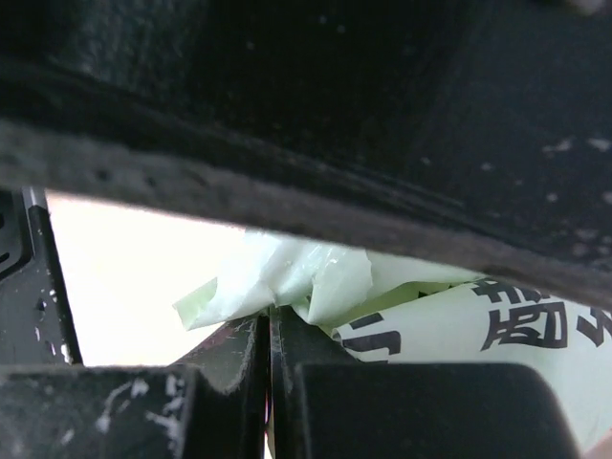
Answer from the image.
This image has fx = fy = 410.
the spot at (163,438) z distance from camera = 3 centimeters
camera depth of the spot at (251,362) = 8 centimeters
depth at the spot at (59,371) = 3 centimeters
